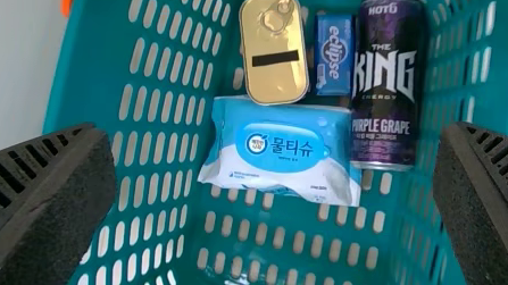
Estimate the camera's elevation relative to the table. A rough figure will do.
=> about 31cm
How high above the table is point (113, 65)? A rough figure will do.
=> about 4cm
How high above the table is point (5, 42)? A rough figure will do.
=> about 0cm
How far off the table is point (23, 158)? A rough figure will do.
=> about 22cm
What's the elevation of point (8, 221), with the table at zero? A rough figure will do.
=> about 23cm
